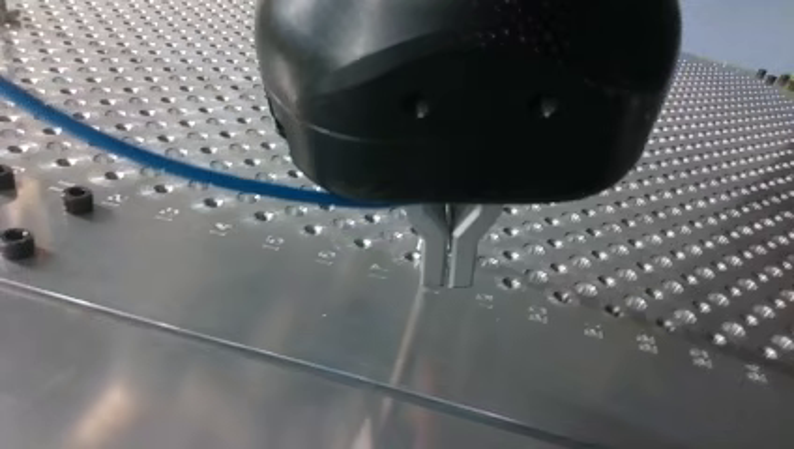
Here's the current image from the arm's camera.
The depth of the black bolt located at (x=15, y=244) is 175 millimetres.
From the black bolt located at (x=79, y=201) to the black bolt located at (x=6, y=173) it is 30 millimetres.
